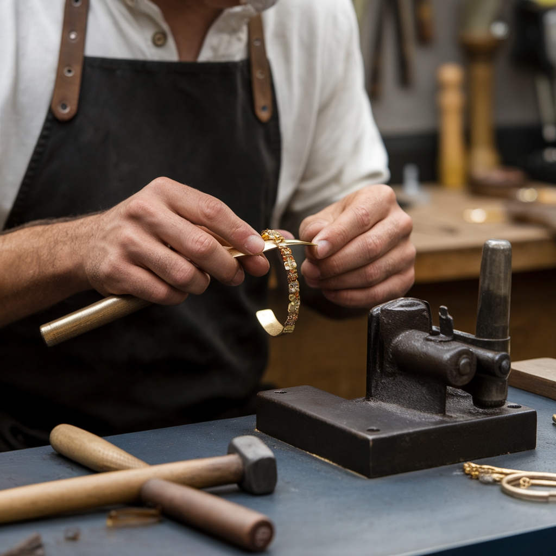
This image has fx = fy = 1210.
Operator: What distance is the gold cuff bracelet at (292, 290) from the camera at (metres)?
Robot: Looks like 0.95 metres.
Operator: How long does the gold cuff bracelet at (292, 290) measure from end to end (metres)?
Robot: About 0.08 metres.
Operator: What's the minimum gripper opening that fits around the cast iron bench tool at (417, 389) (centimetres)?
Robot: That'd be about 17 centimetres.
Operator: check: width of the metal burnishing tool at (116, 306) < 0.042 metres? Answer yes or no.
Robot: Yes.
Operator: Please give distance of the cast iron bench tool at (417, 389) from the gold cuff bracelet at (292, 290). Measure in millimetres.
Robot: approx 141 millimetres
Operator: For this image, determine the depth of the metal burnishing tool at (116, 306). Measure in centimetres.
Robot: Close to 90 centimetres.
